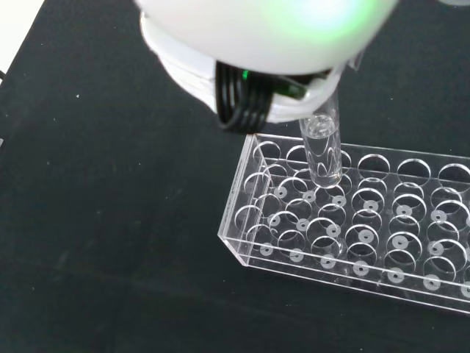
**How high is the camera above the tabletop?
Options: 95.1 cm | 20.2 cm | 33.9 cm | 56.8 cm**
33.9 cm

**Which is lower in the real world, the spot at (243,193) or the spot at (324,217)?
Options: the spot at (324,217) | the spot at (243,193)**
the spot at (324,217)

